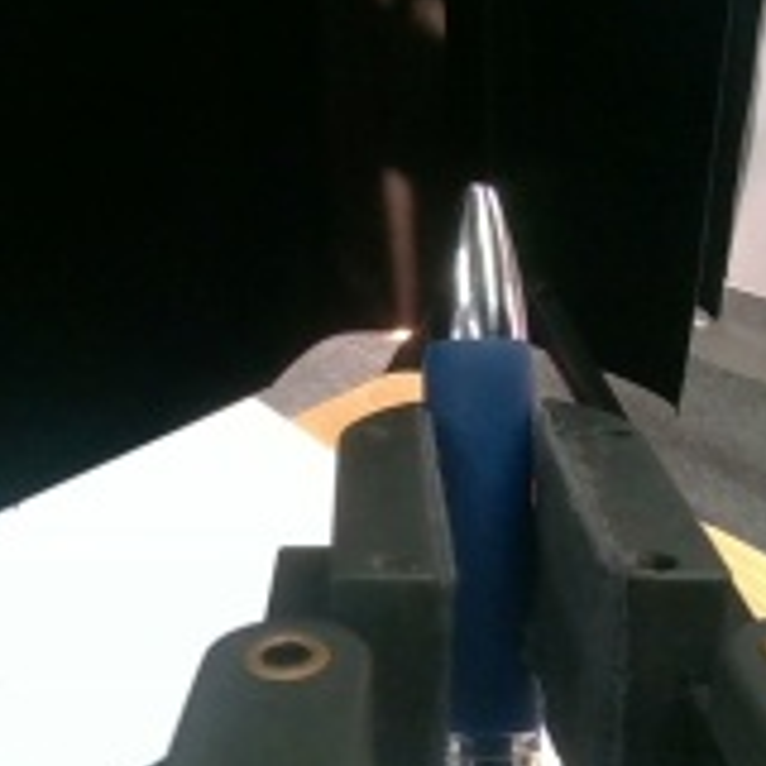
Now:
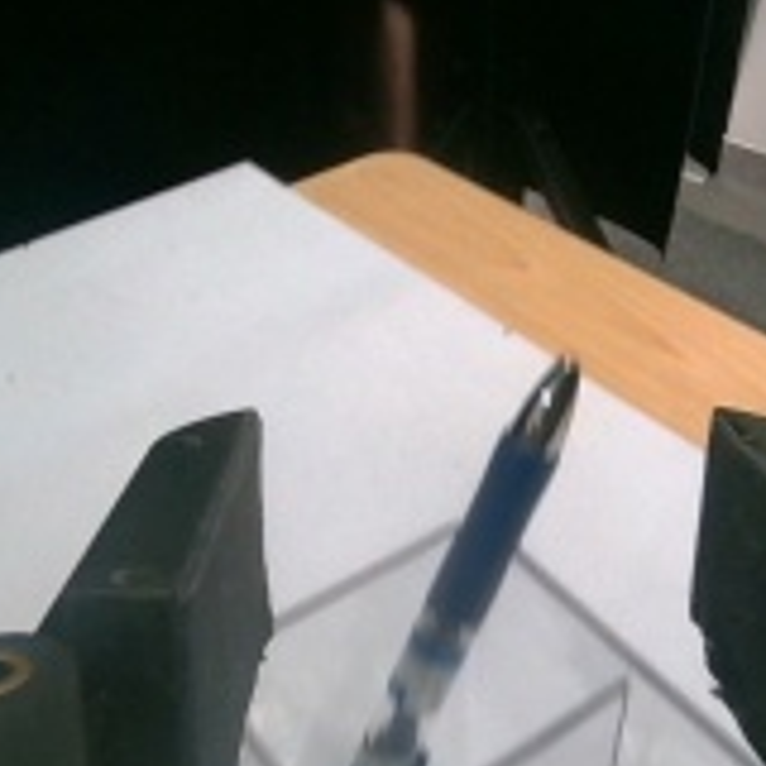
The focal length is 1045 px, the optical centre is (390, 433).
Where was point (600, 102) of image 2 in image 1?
[603, 262]
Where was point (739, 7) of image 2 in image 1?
[732, 158]
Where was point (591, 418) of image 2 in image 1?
hidden
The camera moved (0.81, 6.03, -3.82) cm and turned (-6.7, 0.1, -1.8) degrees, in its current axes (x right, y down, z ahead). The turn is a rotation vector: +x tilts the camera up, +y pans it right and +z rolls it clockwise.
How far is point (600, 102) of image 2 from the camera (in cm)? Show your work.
Same point in image 1: (603, 262)
Lens distortion: small
Without the rotation = (603, 262) rotated by (6.7, -0.1, 1.8) degrees = (614, 141)
Shift in y = 141 − 102 = 39 px
Pixels from centre = 141 − 433 = -292 px
Depth = (focal length × move down − pixels from centre × move ahead) ÷ shift = (1045 × 6.03 − (-292) × (-3.82)) ÷ 39 = (6301.35 − 1115.44) ÷ 39 = 5185.91 ÷ 39 = 133.0 cm
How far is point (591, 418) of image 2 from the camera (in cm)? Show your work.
Same point in image 1: hidden, so can't triangulate
Estimated depth ≈ 37.9 cm
